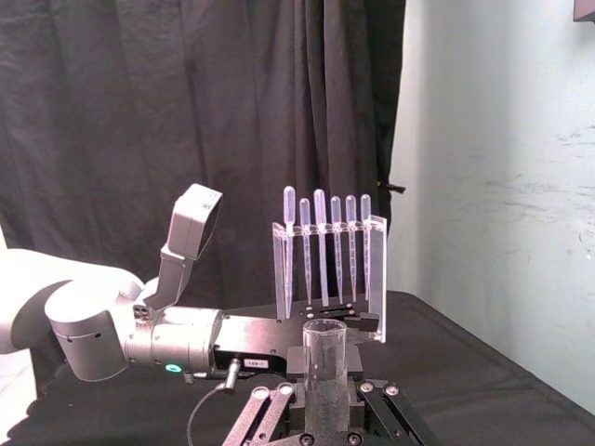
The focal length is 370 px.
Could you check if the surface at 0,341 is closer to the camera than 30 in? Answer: yes
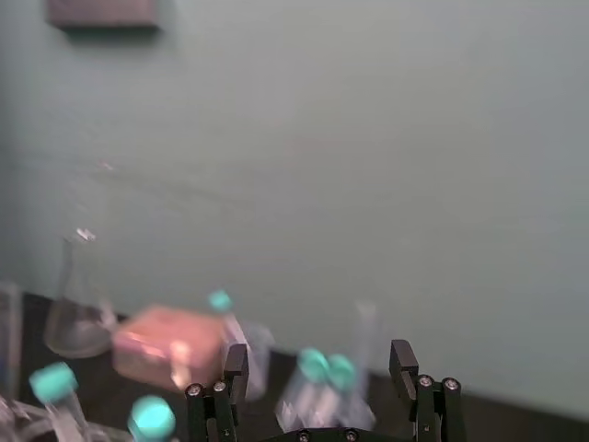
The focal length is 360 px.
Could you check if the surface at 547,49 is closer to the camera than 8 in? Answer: no
